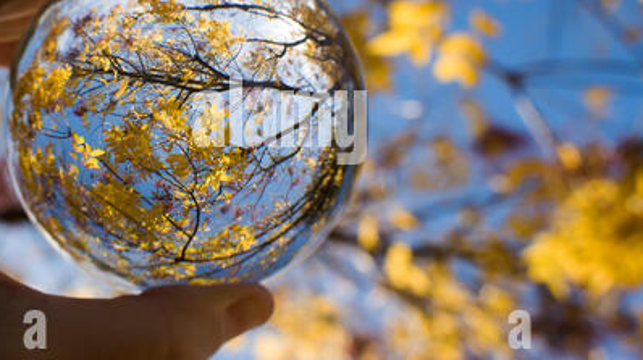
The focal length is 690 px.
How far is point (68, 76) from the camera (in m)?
0.15
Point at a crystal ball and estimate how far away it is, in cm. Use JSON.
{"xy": [184, 117], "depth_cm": 14.4}
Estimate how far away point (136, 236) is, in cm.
15.7
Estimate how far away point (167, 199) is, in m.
0.15
